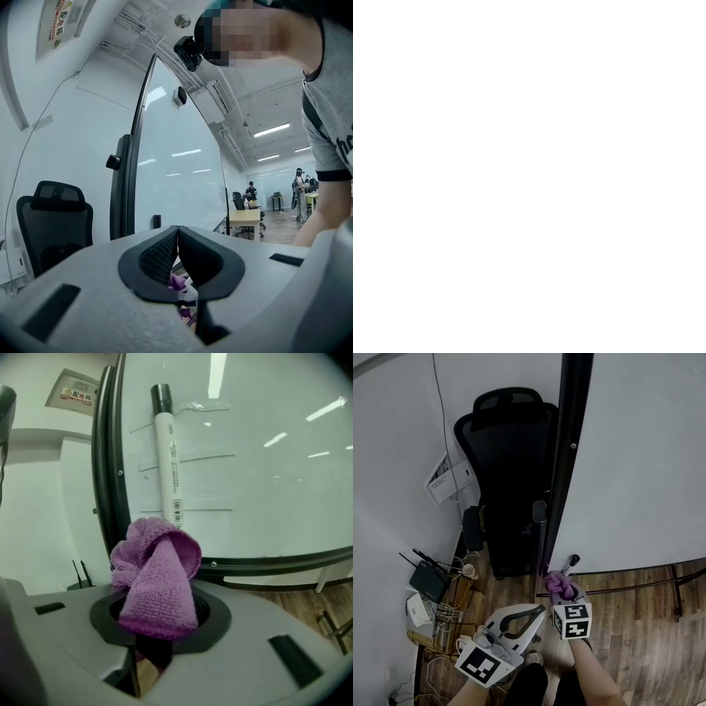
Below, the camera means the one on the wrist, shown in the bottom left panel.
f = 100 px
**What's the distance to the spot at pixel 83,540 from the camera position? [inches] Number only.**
22.5

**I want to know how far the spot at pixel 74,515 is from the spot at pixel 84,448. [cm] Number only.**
52.8

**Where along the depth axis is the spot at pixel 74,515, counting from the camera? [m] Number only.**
0.523

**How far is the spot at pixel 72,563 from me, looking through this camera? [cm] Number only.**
52.3

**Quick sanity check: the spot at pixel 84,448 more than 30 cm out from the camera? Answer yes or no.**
Yes

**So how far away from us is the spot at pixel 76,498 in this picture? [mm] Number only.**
522

